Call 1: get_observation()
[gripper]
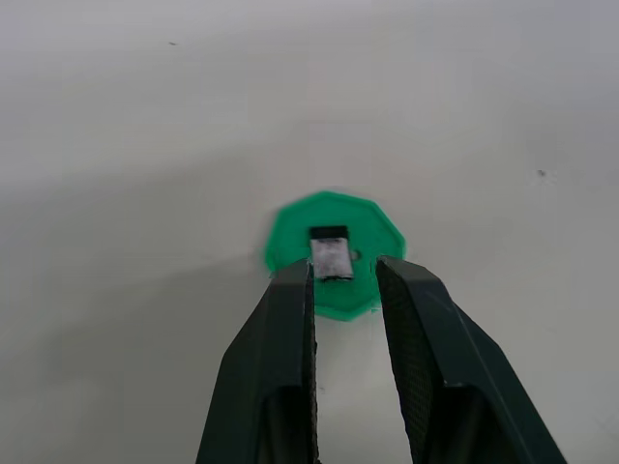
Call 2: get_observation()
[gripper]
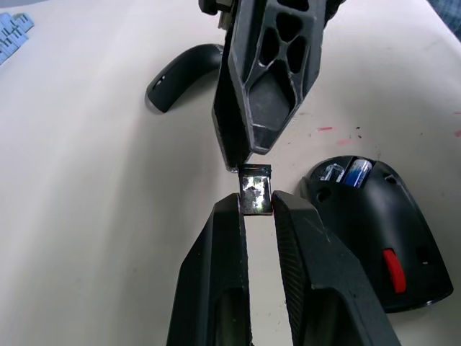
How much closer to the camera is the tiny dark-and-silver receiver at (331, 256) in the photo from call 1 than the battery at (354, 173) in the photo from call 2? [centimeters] 5.0cm.
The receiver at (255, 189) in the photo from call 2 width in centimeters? 1.1cm.
